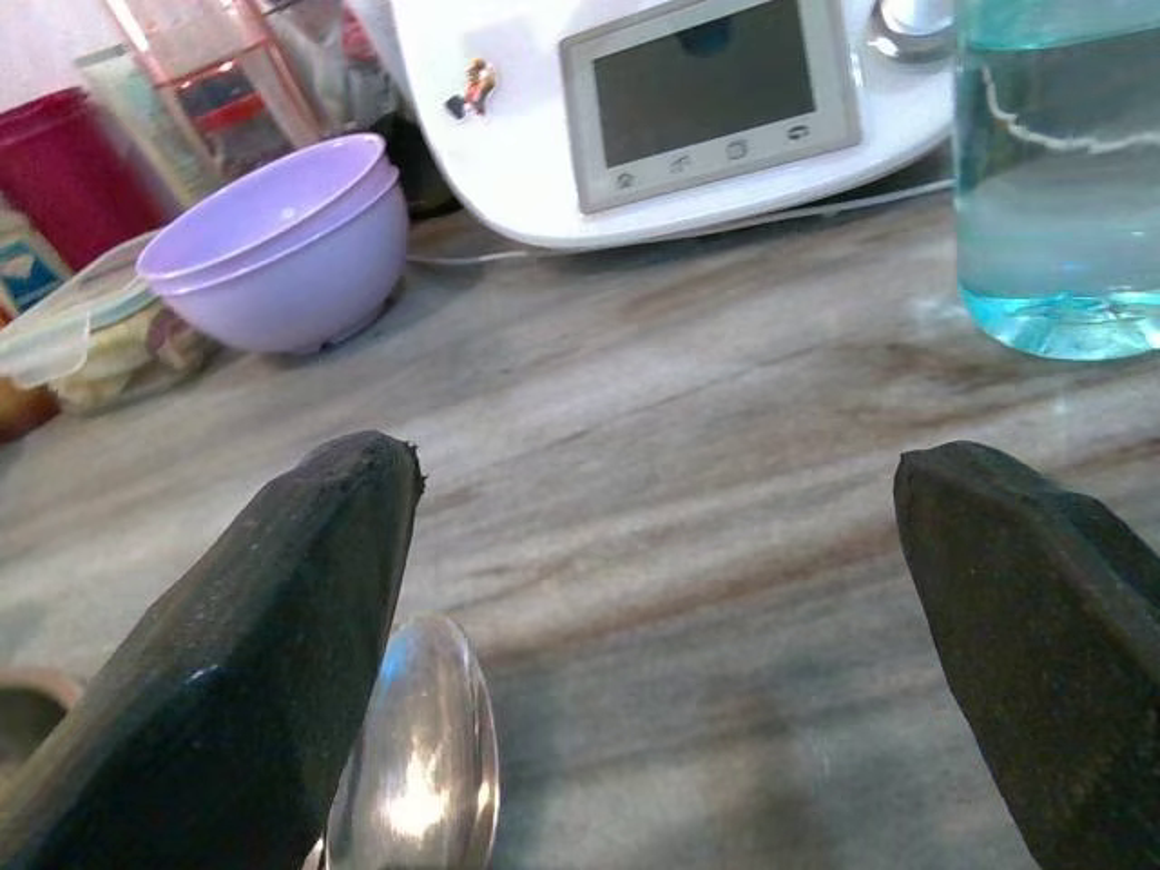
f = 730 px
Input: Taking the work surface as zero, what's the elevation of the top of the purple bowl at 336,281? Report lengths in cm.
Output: It reaches 5.9 cm.
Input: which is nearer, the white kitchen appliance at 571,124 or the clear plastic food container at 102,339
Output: It's the white kitchen appliance.
